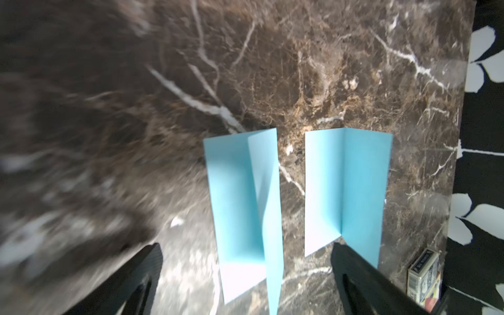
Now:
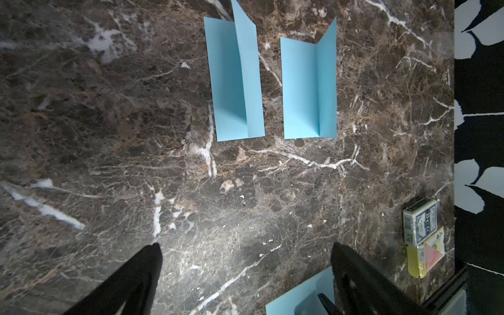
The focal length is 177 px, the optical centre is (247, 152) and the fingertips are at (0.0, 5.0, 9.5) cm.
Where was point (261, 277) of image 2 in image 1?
out of view
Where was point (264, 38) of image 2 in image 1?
[285, 141]
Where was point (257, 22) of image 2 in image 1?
[278, 122]
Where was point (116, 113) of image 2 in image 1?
out of view
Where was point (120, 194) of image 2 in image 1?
out of view
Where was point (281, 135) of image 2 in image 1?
[301, 253]
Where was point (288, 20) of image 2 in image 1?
[315, 105]
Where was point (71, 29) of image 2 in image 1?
out of view
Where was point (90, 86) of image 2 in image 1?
out of view
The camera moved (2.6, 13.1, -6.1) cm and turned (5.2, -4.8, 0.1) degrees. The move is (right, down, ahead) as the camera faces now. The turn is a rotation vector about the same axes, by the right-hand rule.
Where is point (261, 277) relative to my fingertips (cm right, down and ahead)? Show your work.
Match in image 1: out of view, so can't triangulate
Depth ≈ 21.5 cm
Right of the camera ≈ 1.7 cm
Down from the camera ≈ 14.2 cm
From the fingertips = (right, down, depth) − fingertips = (1.7, 14.2, 21.5) − (0.0, 5.0, 9.5) = (1.7, 9.2, 12.0) cm
Is that point where the fingertips would close? no
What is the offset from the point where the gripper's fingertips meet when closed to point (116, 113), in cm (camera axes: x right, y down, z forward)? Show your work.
Match in image 1: out of view, so can't triangulate
Depth ≈ 14.9 cm
Right of the camera ≈ -11.0 cm
Down from the camera ≈ -3.1 cm
From the fingertips = (right, down, depth) − fingertips = (-11.0, -3.1, 14.9) − (0.0, 5.0, 9.5) = (-11.0, -8.1, 5.4) cm
Is that point where the fingertips would close? no
